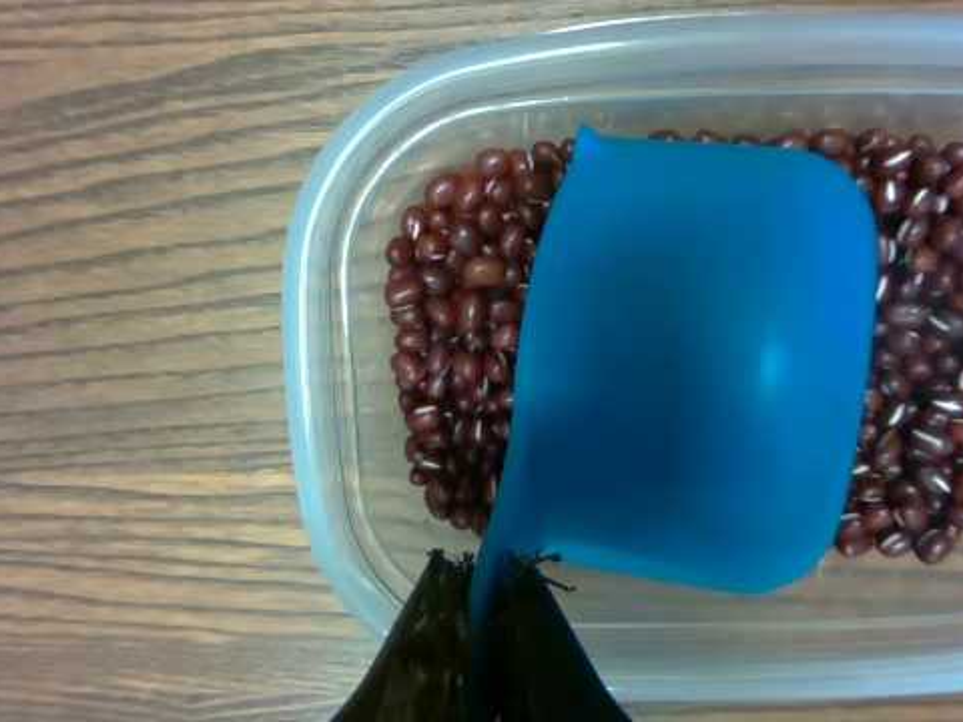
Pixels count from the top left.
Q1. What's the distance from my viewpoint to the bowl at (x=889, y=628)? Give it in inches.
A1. It's about 7.5 in away.

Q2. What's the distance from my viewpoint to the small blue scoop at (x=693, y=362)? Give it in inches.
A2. It's about 4.4 in away.

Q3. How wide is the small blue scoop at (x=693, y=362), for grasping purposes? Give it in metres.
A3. The small blue scoop at (x=693, y=362): about 0.062 m.

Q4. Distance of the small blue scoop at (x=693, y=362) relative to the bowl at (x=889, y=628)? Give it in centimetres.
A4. Approximately 13.7 cm.

